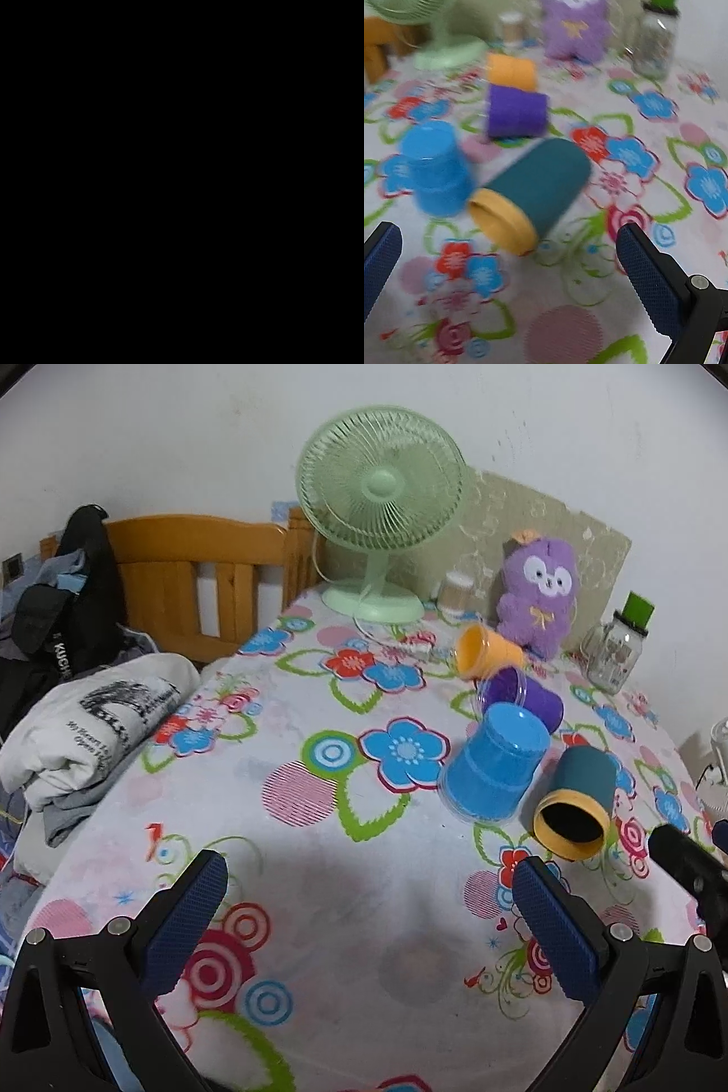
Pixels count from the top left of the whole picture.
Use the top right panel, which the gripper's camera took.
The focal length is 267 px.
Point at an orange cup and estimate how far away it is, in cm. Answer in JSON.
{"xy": [513, 71], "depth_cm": 36.8}
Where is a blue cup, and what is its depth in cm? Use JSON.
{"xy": [437, 172], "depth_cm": 21.6}
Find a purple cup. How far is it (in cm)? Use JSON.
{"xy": [517, 112], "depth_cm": 29.3}
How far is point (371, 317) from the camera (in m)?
0.174
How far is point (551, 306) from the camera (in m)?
0.181
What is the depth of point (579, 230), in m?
0.231
